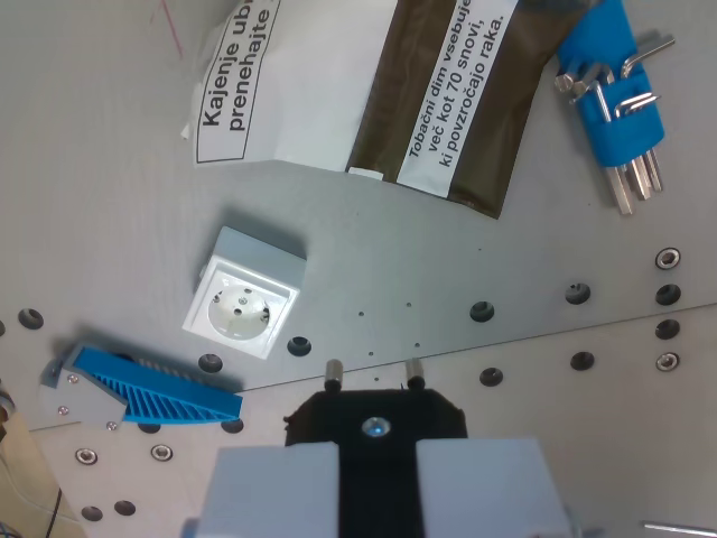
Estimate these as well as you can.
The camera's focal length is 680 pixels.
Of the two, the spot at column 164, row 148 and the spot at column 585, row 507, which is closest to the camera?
Closer: the spot at column 164, row 148

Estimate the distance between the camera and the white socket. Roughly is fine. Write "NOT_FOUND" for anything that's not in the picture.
Approximately 0.46 m.

